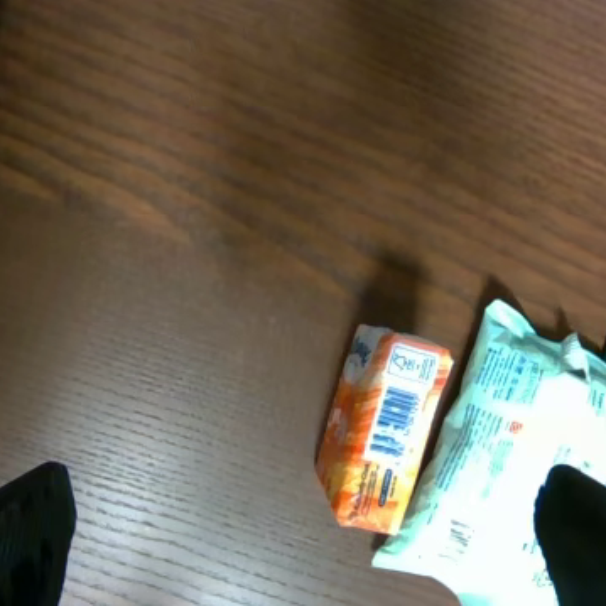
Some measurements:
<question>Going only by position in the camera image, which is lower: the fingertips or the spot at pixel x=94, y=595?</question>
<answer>The spot at pixel x=94, y=595</answer>
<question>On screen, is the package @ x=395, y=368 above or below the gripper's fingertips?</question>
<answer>Above</answer>
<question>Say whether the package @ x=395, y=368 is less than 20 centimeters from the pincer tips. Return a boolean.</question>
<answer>True</answer>
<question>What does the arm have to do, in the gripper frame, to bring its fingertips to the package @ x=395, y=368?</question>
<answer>3.5 centimeters right, then 3.9 centimeters down, then 10.1 centimeters forward</answer>
